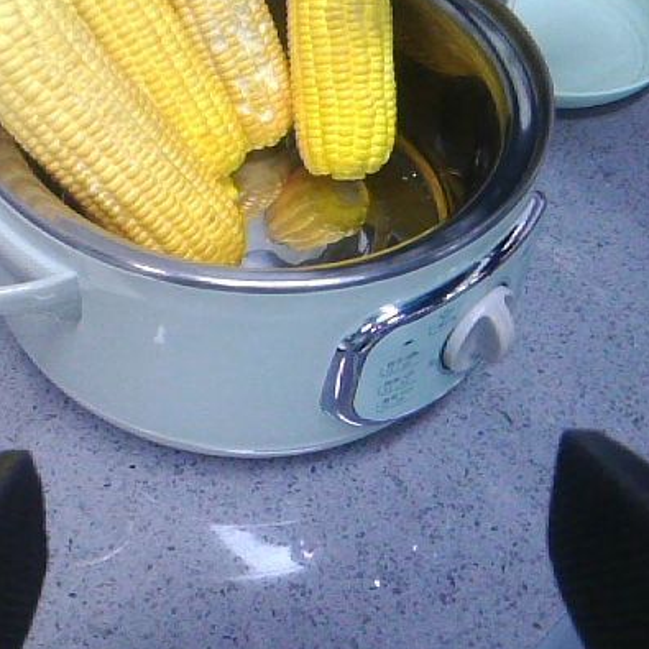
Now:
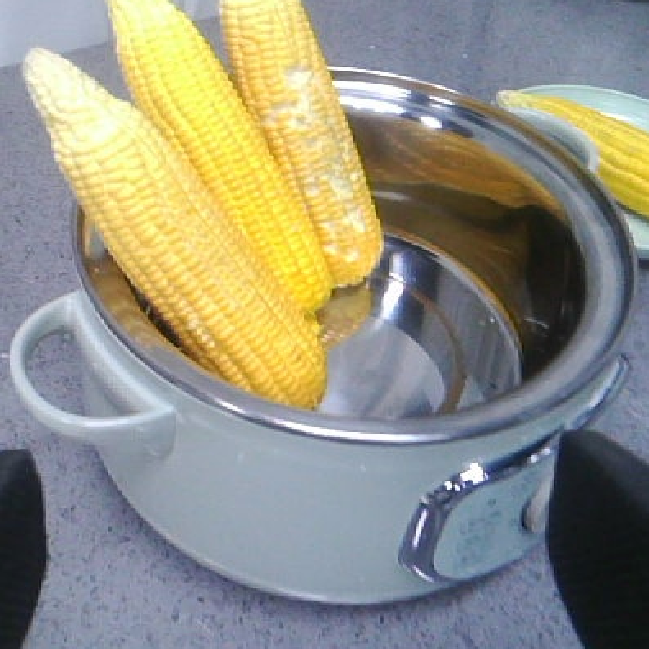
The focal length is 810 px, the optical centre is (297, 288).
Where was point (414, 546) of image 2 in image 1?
[336, 393]
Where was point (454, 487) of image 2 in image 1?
[370, 329]
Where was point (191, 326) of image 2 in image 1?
[92, 190]
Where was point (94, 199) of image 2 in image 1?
out of view
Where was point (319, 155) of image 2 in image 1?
[223, 4]
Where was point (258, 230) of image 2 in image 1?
[160, 88]
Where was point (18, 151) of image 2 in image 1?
out of view
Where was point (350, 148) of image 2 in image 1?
out of view
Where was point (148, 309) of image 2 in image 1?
[45, 176]
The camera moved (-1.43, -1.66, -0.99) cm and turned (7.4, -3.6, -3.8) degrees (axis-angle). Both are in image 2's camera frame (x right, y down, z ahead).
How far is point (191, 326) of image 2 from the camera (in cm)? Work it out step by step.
Same point in image 1: (92, 190)
Lens distortion: small
Without the rotation = (92, 190) rotated by (-7.4, 3.6, 3.8) degrees = (150, 284)
Shift in y = 284 - 326 = -42 px
Pixels from centre = 284 - 288 = -4 px
Depth = (focal length * move down - pixels from centre * move ahead) / shift = (810 * (-1.66) - (-4) * (-0.99)) / (-42) = (-1344.6 - 3.96) / (-42) = -1348.56 / (-42) = 32.1 cm
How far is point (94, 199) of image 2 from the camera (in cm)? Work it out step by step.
Same point in image 1: out of view, so can't triangulate
Depth: about 30.3 cm
